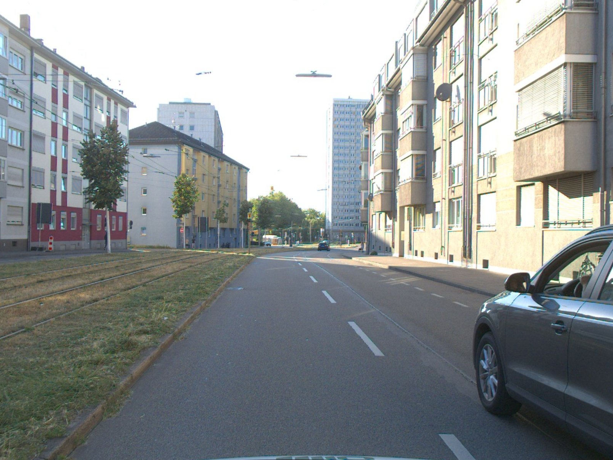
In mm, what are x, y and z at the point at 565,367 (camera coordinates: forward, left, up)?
(4086, -1693, -857)

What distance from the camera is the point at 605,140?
52.2ft

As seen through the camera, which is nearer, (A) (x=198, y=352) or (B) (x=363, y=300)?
(A) (x=198, y=352)

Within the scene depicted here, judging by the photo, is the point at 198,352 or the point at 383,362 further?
the point at 198,352

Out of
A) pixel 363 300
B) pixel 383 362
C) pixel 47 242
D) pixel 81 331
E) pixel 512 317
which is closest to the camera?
pixel 512 317

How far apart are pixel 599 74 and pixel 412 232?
905 inches

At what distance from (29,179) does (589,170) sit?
4285 cm

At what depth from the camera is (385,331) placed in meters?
9.78

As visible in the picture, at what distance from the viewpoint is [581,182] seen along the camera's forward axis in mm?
17497

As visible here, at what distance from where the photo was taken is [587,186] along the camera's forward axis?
1725 cm

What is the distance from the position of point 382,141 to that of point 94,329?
3852cm

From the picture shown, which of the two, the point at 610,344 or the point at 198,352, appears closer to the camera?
the point at 610,344

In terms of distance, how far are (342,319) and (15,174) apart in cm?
4151

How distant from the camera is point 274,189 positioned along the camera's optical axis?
56160 mm

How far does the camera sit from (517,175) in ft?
64.5

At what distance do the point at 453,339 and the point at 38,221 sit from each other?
46059 mm

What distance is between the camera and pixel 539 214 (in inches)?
795

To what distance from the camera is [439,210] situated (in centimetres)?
3267

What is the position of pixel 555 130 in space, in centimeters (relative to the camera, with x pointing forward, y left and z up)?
(1702, -679, 259)

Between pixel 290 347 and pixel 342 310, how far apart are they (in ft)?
14.0

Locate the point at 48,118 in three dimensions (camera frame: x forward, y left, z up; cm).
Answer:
(5090, 2143, 880)

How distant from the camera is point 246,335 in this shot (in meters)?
9.40

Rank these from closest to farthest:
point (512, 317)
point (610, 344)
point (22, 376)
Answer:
point (610, 344) < point (512, 317) < point (22, 376)
